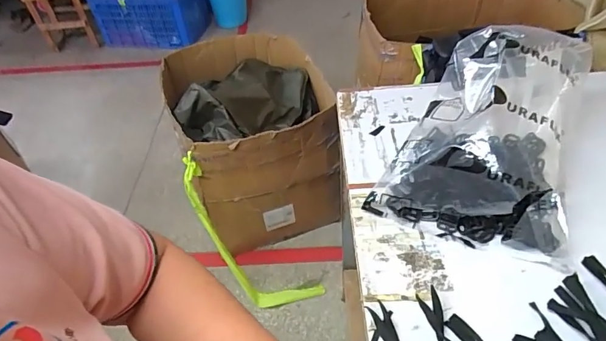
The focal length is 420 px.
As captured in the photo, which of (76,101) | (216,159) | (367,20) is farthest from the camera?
(76,101)

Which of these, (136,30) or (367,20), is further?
(136,30)

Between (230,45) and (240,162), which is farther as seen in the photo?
(230,45)

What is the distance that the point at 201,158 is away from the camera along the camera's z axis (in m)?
1.103

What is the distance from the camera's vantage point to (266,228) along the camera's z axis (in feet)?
4.448

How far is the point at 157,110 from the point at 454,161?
1.647m

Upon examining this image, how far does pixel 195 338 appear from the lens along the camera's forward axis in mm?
352

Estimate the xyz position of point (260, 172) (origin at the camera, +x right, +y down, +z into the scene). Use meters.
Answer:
(-0.119, 0.004, 1.171)

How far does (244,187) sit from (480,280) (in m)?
0.781

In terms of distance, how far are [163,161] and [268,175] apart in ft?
2.432

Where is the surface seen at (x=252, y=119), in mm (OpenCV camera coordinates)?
(-146, -150, 1211)

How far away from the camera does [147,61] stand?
89.28 inches

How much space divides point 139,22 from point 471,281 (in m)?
2.288

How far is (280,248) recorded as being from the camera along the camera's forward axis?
1484 mm

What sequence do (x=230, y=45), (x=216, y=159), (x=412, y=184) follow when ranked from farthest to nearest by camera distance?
1. (x=230, y=45)
2. (x=216, y=159)
3. (x=412, y=184)

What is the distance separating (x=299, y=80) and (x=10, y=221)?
1225mm

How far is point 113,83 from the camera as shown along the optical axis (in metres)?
2.038

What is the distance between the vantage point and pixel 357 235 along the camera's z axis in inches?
22.74

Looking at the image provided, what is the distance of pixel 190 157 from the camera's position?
1.103 metres

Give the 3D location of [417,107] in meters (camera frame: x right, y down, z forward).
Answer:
(0.211, -0.117, 0.771)

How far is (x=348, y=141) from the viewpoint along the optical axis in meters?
0.723

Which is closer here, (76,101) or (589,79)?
(589,79)

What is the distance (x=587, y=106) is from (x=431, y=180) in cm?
32.8
